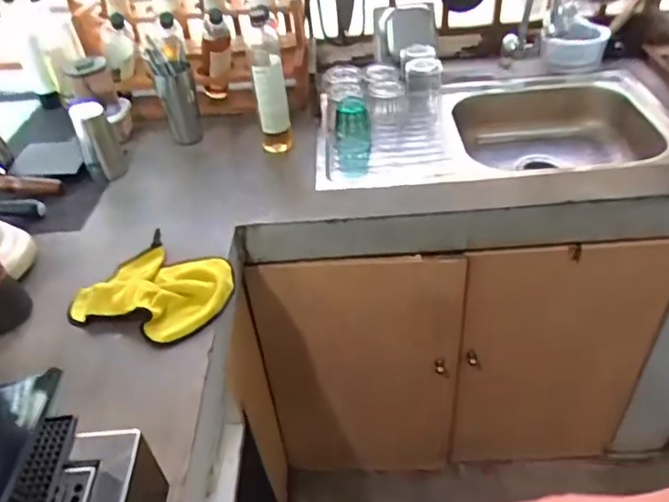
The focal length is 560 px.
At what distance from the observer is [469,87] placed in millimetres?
1411

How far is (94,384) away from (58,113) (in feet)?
3.194

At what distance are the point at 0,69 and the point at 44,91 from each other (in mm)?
204

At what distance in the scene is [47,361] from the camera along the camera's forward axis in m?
0.770

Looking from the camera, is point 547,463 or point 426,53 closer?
point 426,53

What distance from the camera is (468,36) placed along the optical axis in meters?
1.557

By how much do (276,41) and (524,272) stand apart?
0.657 metres

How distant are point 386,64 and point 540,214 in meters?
0.581

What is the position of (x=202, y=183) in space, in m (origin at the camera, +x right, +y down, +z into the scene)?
(-0.261, -0.134, 1.110)

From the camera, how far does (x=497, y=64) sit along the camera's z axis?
1.464 meters

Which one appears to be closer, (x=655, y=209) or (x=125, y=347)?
(x=125, y=347)

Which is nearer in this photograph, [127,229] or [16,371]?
[16,371]

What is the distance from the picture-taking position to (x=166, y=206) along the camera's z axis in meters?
1.162

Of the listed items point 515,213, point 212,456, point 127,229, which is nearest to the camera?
point 212,456

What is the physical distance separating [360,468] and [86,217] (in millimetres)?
869

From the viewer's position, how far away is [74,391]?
0.748m

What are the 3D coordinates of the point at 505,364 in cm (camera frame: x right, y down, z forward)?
(37.9, 25.0, 123.8)

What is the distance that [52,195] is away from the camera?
44.10 inches

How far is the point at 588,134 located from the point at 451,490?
945mm

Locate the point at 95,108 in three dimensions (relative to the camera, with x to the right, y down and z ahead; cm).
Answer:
(-46.7, -27.8, 109.4)

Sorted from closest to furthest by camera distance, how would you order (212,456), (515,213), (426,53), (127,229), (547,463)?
1. (212,456)
2. (515,213)
3. (127,229)
4. (426,53)
5. (547,463)

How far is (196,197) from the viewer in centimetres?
113.5

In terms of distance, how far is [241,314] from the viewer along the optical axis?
3.743 ft
